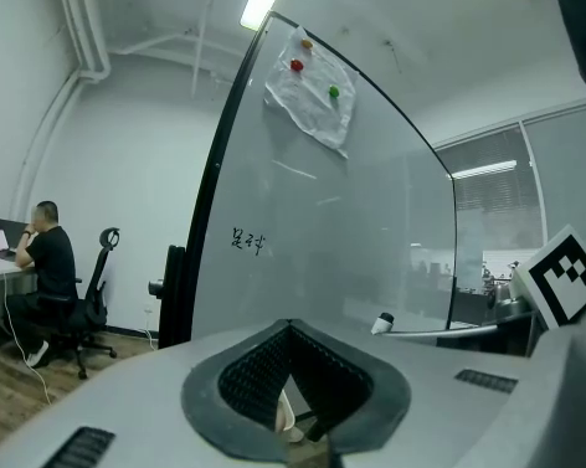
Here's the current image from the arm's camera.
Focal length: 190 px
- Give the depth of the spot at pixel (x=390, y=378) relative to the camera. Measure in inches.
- 1.9 in
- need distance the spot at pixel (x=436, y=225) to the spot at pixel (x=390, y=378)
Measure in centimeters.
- 84.7 cm
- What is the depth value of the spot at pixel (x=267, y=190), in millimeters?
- 273 mm
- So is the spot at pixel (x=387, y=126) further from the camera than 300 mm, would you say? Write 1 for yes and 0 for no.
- 1
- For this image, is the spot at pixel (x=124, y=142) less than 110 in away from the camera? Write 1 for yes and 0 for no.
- 1
